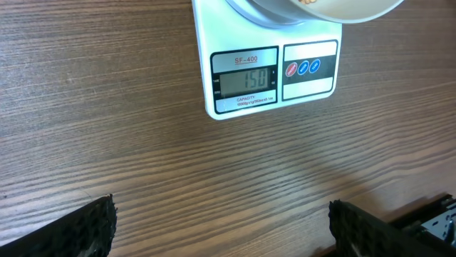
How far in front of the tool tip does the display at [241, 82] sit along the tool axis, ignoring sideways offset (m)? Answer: 0.14m
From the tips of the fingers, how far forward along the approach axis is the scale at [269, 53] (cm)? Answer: 15cm
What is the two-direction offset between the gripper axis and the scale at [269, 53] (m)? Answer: right by 0.04m, up by 0.04m
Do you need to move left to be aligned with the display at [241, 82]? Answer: nope
